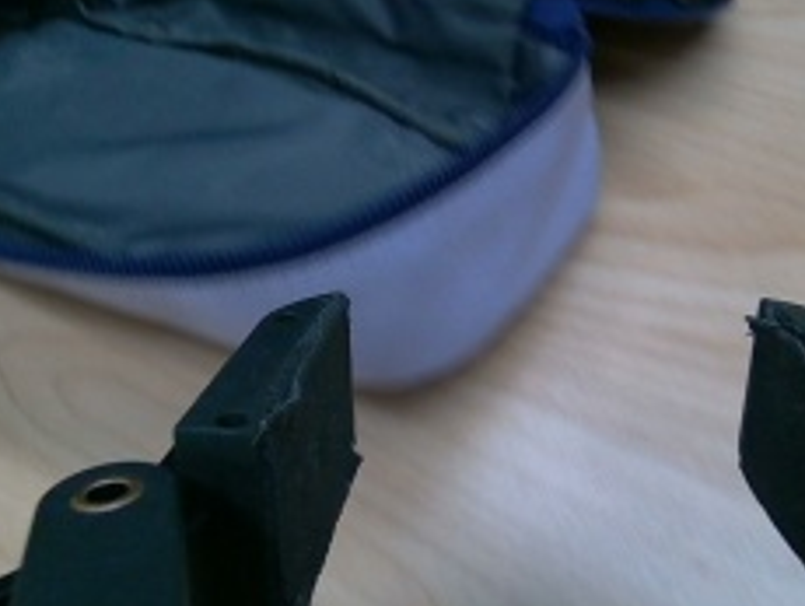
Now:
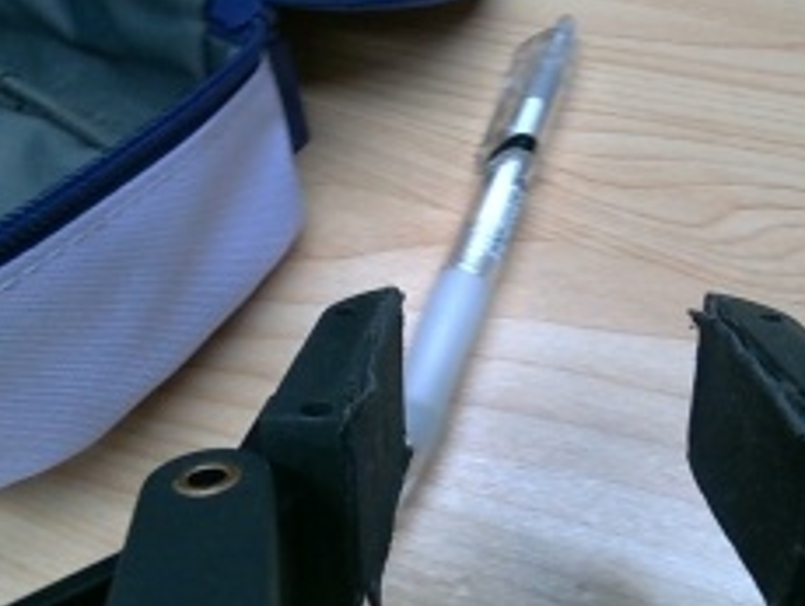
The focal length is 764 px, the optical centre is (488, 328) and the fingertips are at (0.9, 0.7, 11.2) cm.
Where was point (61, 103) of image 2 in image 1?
[386, 92]
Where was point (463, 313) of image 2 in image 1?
out of view
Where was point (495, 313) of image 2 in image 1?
out of view
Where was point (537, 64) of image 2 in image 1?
out of view
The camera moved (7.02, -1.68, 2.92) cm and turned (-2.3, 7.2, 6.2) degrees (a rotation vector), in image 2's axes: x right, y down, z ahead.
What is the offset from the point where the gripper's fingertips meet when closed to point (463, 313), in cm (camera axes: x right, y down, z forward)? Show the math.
Same point in image 1: out of view, so can't triangulate
Estimated depth ~ 14.9 cm
Right of the camera = (x - centre x) * depth / focal length = (463 - 488) * 14.9 / 764 = -0.5 cm
Down from the camera = (y - centre y) * depth / focal length = (313 - 328) * 14.9 / 764 = -0.3 cm
From the fingertips = (right, down, depth) - fingertips = (-0.5, -0.3, 14.9) - (0.9, 0.7, 11.2) = (-1.4, -1.0, 3.7) cm
Would the fingertips close on that exact spot? no
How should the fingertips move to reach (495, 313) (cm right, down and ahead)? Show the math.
Same point in image 1: out of view, so can't triangulate
Estimated depth ~ 15.9 cm
Right of the camera = (x - centre x) * depth / focal length = (495 - 488) * 15.9 / 764 = 0.1 cm
Down from the camera = (y - centre y) * depth / focal length = (313 - 328) * 15.9 / 764 = -0.3 cm
From the fingertips = (right, down, depth) - fingertips = (0.1, -0.3, 15.9) - (0.9, 0.7, 11.2) = (-0.8, -1.0, 4.7) cm
Would the fingertips close on that exact spot? no
